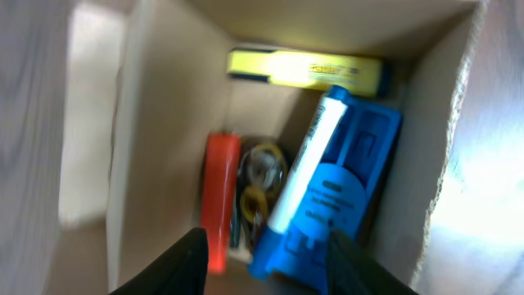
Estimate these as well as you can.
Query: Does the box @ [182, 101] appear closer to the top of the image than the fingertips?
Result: Yes.
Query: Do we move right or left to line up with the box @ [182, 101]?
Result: My answer: left.
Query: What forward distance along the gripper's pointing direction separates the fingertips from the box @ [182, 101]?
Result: Looks like 89 mm.
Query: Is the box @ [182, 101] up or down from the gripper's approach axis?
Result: You'd move up.
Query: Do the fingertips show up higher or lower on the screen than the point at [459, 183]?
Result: In the image, the fingertips appear lower than the point at [459, 183].
